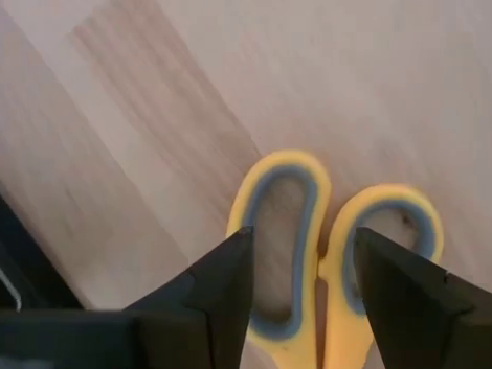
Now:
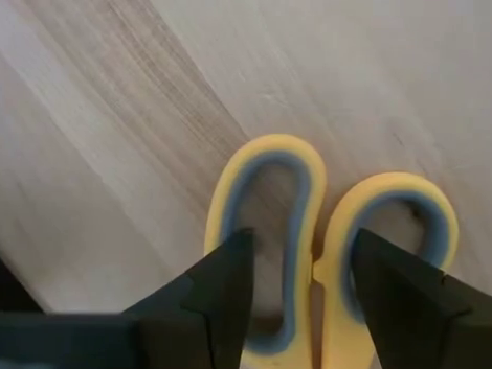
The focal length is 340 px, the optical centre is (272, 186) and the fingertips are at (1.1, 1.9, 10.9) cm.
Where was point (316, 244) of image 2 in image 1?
[321, 245]
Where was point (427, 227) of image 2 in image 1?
[417, 231]
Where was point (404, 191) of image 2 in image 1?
[396, 200]
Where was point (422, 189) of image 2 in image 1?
[412, 198]
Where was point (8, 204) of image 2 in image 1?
[60, 207]
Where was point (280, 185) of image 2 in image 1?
[290, 196]
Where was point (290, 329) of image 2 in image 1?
[297, 319]
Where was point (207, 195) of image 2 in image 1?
[226, 203]
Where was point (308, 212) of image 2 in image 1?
[314, 218]
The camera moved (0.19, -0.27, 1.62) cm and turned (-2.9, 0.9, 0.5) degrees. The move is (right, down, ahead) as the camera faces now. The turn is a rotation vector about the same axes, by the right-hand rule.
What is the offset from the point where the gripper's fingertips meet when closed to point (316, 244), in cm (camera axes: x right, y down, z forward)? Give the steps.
Same point in image 1: (321, 245)
Lens distortion: small
Corrected for the turn = (321, 245) rotated by (2.9, -0.9, -0.5) degrees = (316, 227)
Shift in y = 227 - 244 = -17 px
Pixels from centre = 227 - 186 = 41 px
Depth = (focal length × move down - pixels from centre × move ahead) / shift = (340 × (-0.27) - 41 × 1.62) / (-17) = (-91.8 - 66.42) / (-17) = -158.22 / (-17) = 9.3 cm
Right of the camera = (x - centre x) × depth / focal length = (316 - 272) × 9.3 / 340 = 1.2 cm
Down from the camera = (y - centre y) × depth / focal length = (244 - 186) × 9.3 / 340 = 1.6 cm
From the fingertips = (right, down, depth) - fingertips = (1.2, 1.6, 9.3) - (1.1, 1.9, 10.9) = (0.1, -0.3, -1.6) cm
Between the fingers? yes
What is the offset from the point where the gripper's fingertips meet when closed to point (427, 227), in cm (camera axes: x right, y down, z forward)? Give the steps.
Same point in image 1: (417, 231)
Lens distortion: small
Corrected for the turn = (417, 231) rotated by (2.9, -0.9, -0.5) degrees = (410, 212)
Shift in x = 410 - 427 = -17 px
Pixels from centre = 410 - 272 = 138 px
Depth = (focal length × move right - pixels from centre × move ahead) / shift = (340 × 0.19 - 138 × 1.62) / (-17) = (64.6 - 223.56) / (-17) = -158.96 / (-17) = 9.4 cm
Right of the camera = (x - centre x) × depth / focal length = (427 - 272) × 9.4 / 340 = 4.3 cm
Down from the camera = (y - centre y) × depth / focal length = (227 - 186) × 9.4 / 340 = 1.1 cm
From the fingertips = (right, down, depth) - fingertips = (4.3, 1.1, 9.4) - (1.1, 1.9, 10.9) = (3.2, -0.8, -1.5) cm
Between the fingers? maybe
